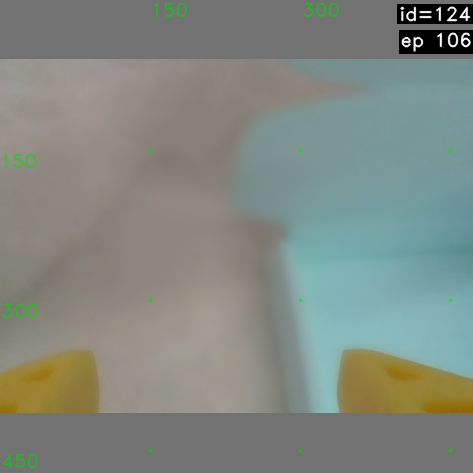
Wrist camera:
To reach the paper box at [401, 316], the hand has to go right.
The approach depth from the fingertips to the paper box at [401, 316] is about 13.7 cm.
